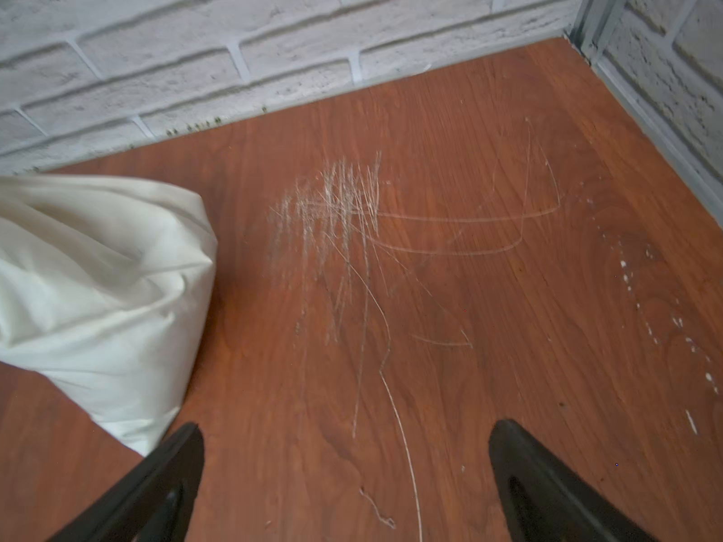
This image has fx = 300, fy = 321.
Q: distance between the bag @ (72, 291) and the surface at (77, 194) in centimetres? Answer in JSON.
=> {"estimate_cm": 8.1}
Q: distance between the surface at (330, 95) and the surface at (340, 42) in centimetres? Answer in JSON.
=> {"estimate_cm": 5.9}
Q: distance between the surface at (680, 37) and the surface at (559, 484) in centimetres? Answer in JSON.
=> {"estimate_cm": 39.2}
